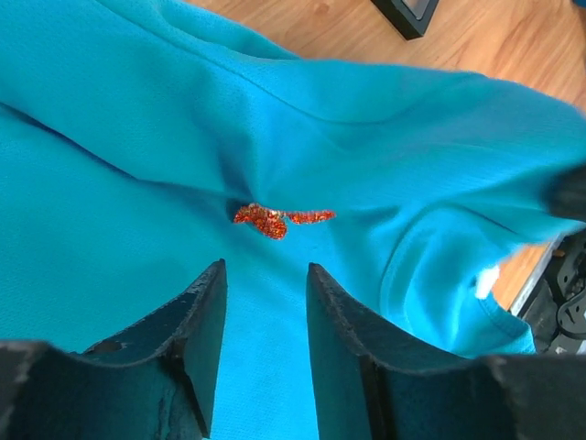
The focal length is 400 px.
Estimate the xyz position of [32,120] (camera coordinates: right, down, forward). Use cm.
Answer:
(-9.2, -3.5, 13.4)

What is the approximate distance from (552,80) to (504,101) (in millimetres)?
244

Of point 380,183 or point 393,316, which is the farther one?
point 393,316

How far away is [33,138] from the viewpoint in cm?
13.4

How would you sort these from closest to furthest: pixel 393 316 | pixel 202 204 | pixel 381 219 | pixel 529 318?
pixel 202 204 < pixel 381 219 < pixel 393 316 < pixel 529 318

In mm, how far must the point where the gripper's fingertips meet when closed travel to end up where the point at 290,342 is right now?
69

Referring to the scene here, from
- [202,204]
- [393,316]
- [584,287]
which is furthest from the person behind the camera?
[584,287]

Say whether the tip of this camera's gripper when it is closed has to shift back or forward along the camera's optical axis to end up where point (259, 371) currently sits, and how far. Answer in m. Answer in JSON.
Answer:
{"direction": "forward", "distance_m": 0.045}

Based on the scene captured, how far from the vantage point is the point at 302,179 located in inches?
5.45

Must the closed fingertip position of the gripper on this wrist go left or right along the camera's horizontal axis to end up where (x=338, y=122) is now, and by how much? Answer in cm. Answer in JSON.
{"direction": "right", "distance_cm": 2.6}

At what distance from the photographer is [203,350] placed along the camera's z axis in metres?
0.092

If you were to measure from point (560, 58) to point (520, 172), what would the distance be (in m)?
0.278

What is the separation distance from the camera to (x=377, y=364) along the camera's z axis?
61 mm

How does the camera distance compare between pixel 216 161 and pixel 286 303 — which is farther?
pixel 286 303

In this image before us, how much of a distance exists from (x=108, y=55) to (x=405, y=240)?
15.2cm

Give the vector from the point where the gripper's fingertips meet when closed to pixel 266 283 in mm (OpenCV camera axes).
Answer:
(-3, 12, 43)

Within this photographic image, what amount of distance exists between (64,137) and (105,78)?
0.115 feet

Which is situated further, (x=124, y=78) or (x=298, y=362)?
(x=298, y=362)

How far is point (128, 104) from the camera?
12.6cm

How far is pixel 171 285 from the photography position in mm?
166

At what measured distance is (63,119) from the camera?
12.8cm

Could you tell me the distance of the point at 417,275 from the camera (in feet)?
0.698

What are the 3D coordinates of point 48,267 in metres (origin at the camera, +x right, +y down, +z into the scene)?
(-0.091, 0.017, 0.141)

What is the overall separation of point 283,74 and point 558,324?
34.7 cm

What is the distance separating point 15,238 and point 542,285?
1.230 ft

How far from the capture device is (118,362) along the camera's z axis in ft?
0.199

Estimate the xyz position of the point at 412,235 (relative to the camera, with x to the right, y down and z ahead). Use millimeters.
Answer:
(58, 7, 198)
